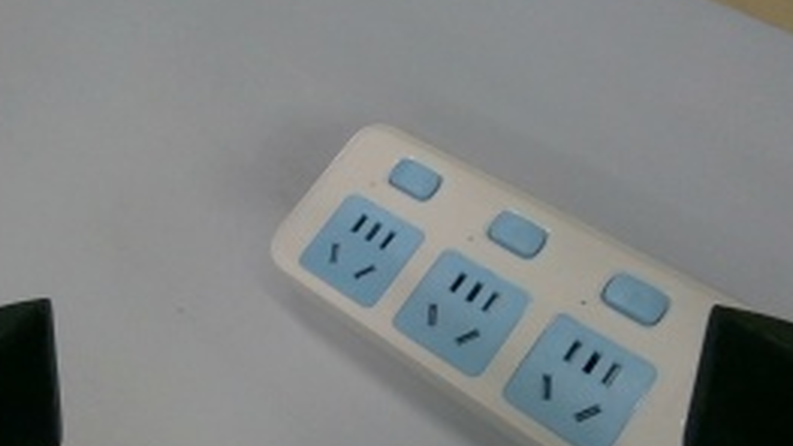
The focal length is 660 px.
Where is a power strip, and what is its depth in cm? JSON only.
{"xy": [541, 320], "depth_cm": 20.7}
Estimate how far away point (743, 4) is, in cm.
29.0
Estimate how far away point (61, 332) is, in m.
0.284
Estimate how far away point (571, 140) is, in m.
0.260
